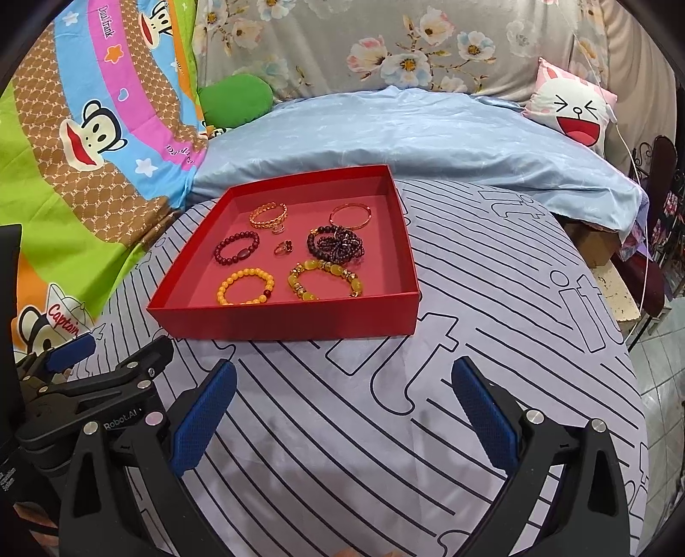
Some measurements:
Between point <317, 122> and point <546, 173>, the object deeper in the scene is point <317, 122>.
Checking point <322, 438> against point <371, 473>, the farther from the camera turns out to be point <322, 438>.
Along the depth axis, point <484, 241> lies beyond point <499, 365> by ten centimetres.
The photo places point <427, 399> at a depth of seventeen centimetres.
